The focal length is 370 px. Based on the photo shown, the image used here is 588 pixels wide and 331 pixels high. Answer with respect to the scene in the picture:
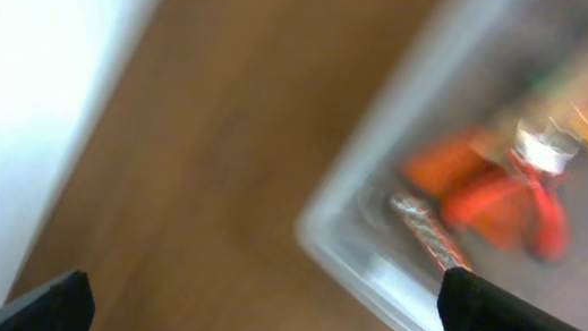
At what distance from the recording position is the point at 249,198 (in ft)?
1.228

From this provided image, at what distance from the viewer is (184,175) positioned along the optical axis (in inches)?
15.63

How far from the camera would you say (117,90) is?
16.63 inches

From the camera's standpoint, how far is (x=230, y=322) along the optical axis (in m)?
0.383

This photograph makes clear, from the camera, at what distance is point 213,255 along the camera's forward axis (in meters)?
0.388

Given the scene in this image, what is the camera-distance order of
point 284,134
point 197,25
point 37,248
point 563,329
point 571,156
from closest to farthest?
point 563,329
point 571,156
point 284,134
point 197,25
point 37,248

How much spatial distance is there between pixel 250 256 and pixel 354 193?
0.124 meters

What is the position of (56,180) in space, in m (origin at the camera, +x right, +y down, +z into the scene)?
(-0.301, 0.019, 0.443)

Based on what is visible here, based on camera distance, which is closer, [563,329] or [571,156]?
[563,329]

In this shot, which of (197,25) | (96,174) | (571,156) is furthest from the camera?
(96,174)

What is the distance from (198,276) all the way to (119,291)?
0.376 ft

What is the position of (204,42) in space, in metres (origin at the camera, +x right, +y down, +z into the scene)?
(-0.097, -0.132, 0.387)

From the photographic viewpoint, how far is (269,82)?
0.366 meters

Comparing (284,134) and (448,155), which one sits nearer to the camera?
(448,155)

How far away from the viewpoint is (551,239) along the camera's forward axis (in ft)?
0.983

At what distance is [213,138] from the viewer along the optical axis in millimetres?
386

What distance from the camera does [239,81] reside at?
376mm

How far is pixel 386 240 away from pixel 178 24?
31.3cm

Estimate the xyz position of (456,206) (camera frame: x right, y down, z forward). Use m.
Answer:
(0.133, 0.034, 0.314)

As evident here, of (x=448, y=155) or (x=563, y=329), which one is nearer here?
(x=563, y=329)

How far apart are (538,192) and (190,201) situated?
0.319 meters

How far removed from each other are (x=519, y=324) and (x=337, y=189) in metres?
0.278

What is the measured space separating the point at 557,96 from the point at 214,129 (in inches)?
11.89
